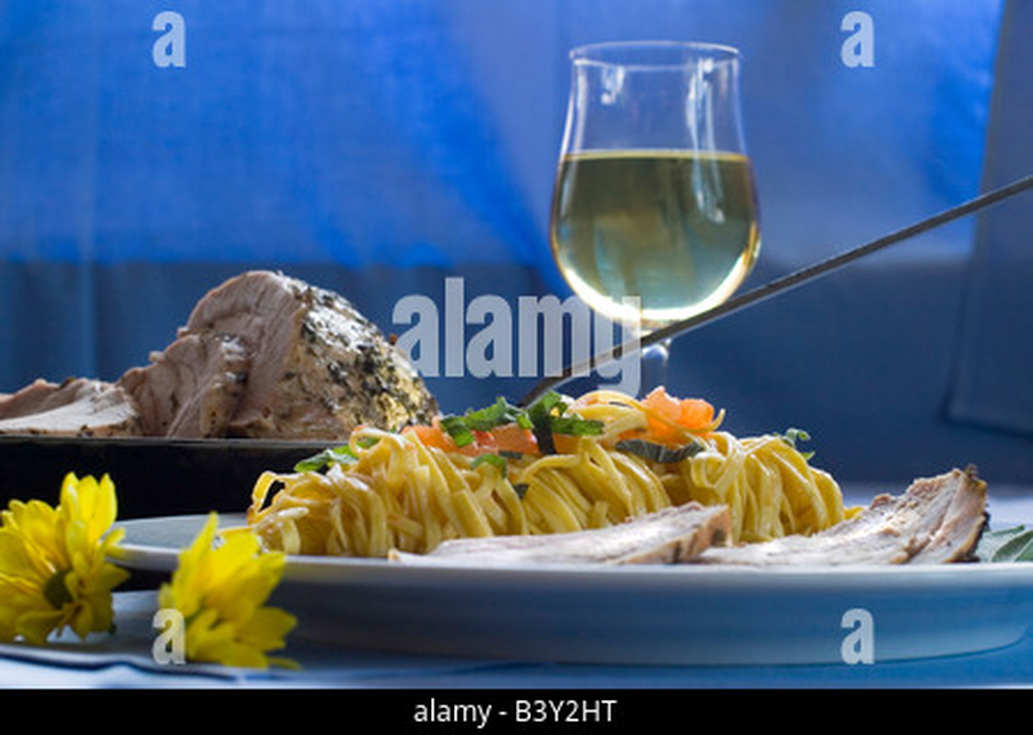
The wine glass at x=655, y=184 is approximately 7.5 cm in width.
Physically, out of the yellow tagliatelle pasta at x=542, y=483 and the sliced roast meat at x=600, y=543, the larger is the yellow tagliatelle pasta.
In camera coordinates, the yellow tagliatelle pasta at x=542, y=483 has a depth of 74.7 cm.
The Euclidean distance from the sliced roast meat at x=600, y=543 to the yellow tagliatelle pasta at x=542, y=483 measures 9.7 cm.
